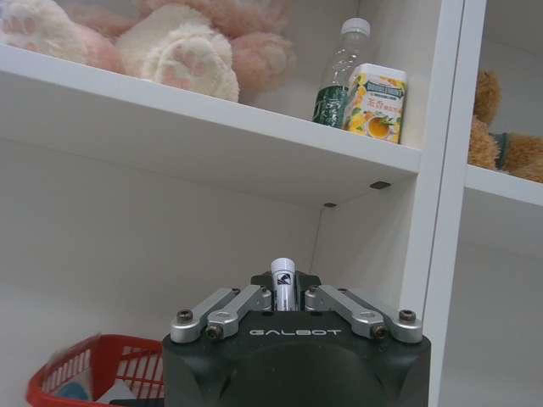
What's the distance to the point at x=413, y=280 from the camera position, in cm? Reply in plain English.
The camera sees the point at x=413, y=280 at a depth of 22.9 centimetres.
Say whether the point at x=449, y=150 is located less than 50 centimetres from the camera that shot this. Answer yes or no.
yes
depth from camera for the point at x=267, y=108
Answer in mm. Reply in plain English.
The camera sees the point at x=267, y=108 at a depth of 472 millimetres.
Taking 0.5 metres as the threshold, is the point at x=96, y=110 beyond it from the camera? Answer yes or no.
no
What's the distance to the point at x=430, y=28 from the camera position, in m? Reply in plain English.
The camera is separated from the point at x=430, y=28 by 0.269 metres.
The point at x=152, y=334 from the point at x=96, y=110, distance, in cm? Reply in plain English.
distance from the point at x=152, y=334 to the point at x=96, y=110 is roughly 29.4 centimetres
